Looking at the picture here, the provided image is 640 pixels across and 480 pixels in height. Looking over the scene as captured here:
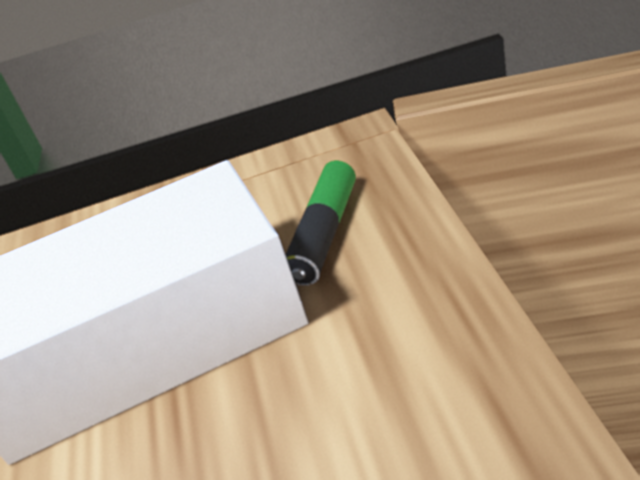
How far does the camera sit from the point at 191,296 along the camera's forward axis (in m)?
0.17

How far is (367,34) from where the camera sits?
364.6cm

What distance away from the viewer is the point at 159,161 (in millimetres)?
1179

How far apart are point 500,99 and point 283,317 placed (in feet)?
0.39

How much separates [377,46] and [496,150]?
337.9 cm

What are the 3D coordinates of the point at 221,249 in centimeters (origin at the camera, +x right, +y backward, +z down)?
(-2.2, -16.9, 0.2)

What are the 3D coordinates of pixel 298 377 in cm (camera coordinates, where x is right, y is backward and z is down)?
(-0.5, -17.5, 3.2)

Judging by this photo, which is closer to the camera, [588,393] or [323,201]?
[323,201]

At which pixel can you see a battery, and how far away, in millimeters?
[319, 222], 203 millimeters

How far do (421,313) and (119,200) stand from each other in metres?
0.12

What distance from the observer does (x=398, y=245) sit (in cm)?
20.4

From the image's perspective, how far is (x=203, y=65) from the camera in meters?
3.81

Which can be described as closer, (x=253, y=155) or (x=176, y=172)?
(x=253, y=155)

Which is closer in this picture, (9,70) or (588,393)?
(588,393)

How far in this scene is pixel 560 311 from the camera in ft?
1.03

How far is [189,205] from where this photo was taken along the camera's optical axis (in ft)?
0.61

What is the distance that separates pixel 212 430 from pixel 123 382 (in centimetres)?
2.4

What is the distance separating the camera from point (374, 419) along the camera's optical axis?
6.35 inches
